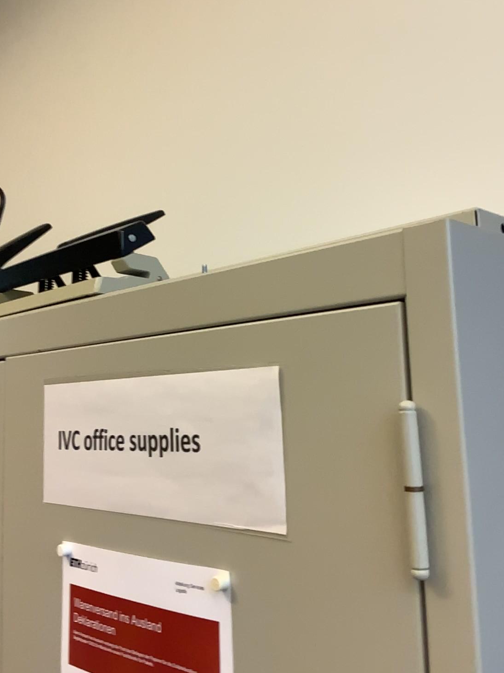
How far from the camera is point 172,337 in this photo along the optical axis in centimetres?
55

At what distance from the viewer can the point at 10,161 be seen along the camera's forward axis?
6.28 ft

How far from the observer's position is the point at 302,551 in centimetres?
46

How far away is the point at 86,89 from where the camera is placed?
1666 millimetres

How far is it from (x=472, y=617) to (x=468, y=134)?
739 mm

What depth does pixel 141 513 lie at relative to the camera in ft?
1.87

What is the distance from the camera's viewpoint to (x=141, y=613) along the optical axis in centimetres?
56

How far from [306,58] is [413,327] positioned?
0.90 m

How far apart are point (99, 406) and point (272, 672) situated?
0.25 m

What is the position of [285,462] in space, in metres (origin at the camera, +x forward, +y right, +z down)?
(0.47, 0.02, 0.08)

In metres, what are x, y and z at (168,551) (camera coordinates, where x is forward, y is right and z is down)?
(0.55, -0.06, 0.16)

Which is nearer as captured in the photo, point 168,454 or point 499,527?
point 499,527

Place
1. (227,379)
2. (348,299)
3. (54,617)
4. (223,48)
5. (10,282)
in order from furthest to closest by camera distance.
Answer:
(223,48), (10,282), (54,617), (227,379), (348,299)

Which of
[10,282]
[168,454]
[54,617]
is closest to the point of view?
[168,454]

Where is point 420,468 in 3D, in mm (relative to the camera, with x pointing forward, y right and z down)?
(398, 91, 71)

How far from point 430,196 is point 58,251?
51cm

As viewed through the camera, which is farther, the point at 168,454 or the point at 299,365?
the point at 168,454

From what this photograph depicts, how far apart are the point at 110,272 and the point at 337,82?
0.53 m

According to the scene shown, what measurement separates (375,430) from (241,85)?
1012mm

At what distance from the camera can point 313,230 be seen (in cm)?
114

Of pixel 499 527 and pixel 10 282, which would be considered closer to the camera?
pixel 499 527

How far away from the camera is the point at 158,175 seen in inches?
57.2

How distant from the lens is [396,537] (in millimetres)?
408
